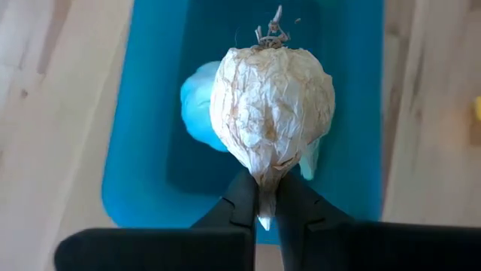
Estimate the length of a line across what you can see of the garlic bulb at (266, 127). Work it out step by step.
Physical span ≈ 4.7 cm
Edge pixels: (227, 147), (334, 94)
Apparent span = √((334 - 227)² + (147 - 94)²) = 119 px
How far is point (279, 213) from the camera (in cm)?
8.1
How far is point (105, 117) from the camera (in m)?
0.176
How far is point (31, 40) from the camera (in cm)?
18.0
